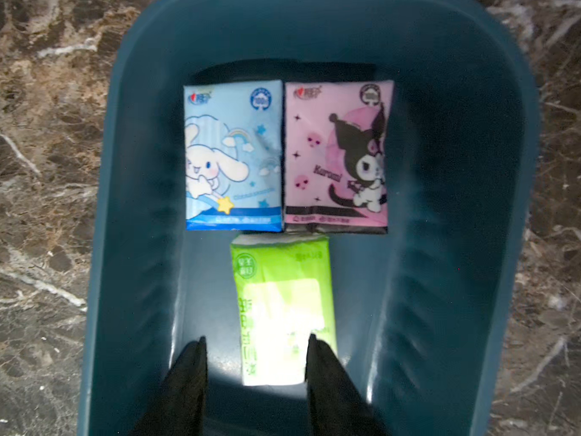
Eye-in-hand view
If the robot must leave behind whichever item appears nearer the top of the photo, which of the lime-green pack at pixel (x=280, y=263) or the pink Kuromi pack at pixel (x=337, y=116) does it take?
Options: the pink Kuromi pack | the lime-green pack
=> the lime-green pack
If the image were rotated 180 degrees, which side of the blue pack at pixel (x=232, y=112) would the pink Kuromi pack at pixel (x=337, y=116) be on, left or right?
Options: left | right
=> left
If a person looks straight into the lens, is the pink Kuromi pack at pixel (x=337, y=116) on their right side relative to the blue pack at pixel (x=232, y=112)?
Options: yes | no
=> no
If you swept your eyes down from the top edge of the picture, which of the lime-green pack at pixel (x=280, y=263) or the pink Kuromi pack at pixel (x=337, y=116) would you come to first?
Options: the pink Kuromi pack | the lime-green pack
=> the pink Kuromi pack
